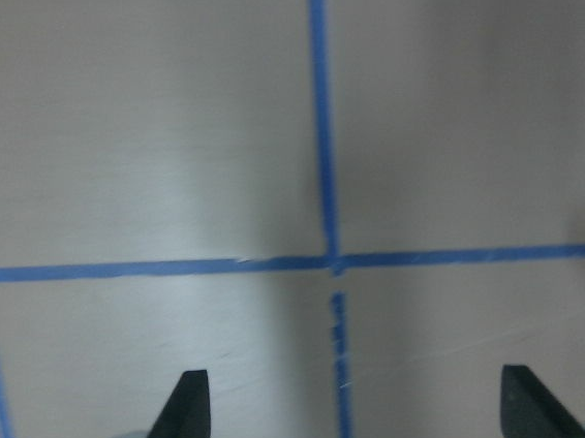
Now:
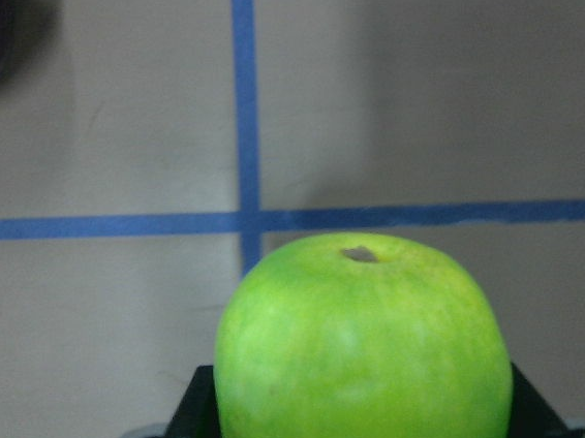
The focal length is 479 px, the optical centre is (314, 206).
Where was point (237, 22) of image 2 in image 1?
out of view
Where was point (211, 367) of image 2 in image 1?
on the gripper
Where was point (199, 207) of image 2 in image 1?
out of view
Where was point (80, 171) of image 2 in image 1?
out of view
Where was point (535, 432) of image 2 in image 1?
on the gripper
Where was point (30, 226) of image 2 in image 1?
out of view
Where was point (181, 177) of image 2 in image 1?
out of view
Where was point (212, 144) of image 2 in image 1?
out of view
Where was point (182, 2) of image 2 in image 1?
out of view
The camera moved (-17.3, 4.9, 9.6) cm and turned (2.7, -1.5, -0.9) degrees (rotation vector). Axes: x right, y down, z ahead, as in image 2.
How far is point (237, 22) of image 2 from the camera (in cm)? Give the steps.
Same point in image 1: out of view, so can't triangulate
Estimated depth: about 21.1 cm
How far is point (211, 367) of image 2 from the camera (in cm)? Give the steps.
Same point in image 1: it moves with the camera, so can't triangulate
Estimated depth: about 14.6 cm
